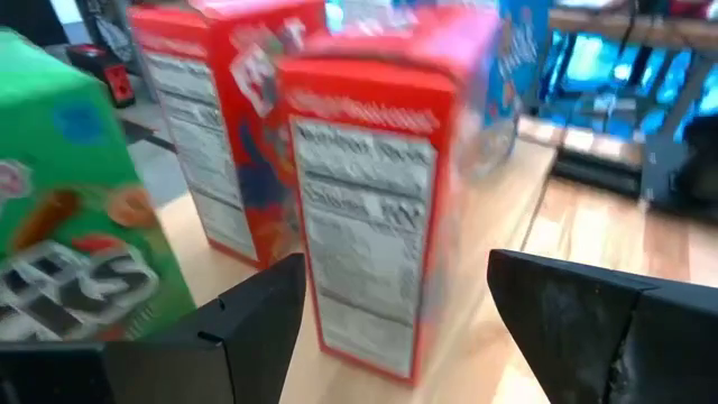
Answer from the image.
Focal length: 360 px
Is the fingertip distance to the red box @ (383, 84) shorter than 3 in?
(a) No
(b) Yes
b
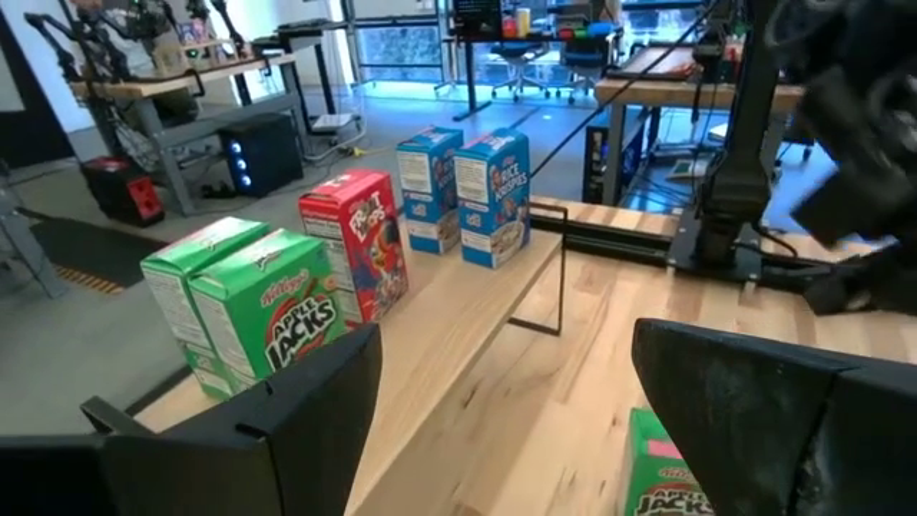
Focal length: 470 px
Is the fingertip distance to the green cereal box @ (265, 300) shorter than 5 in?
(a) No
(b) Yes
a
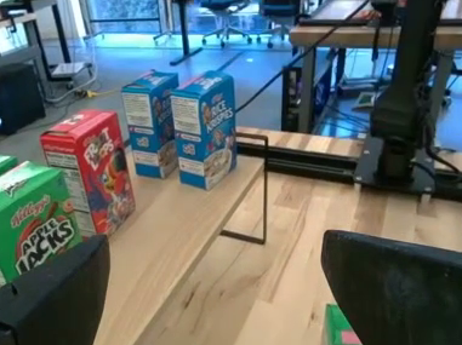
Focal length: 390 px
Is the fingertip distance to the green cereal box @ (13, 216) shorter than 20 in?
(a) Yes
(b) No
a
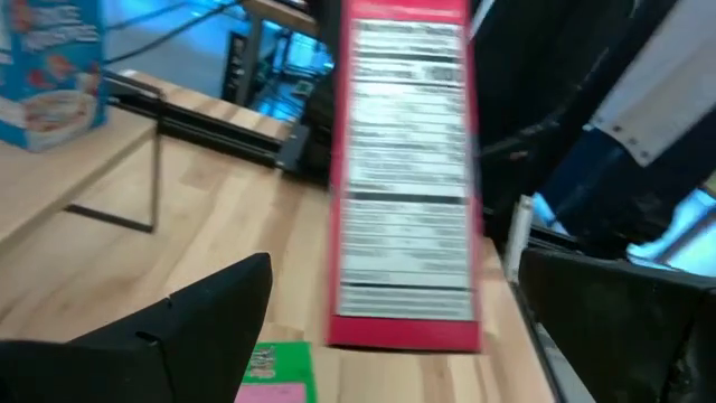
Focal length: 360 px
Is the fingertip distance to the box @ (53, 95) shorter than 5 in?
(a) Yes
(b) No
b
